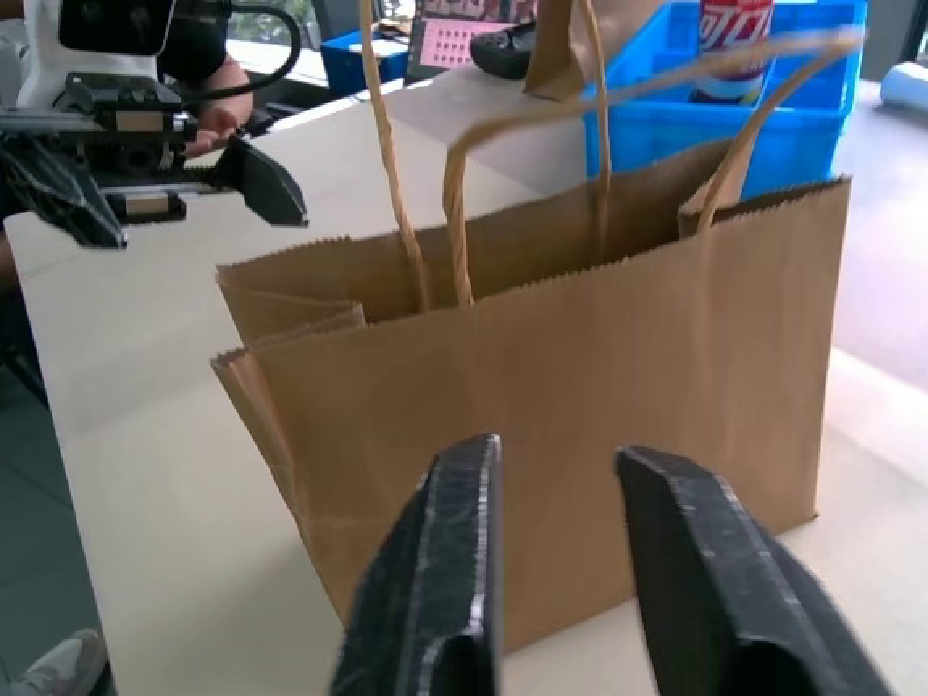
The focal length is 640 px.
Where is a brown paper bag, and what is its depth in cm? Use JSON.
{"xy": [675, 335], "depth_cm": 21.1}
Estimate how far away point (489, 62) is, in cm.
79.7
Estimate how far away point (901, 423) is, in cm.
32.4
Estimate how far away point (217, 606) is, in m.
0.288
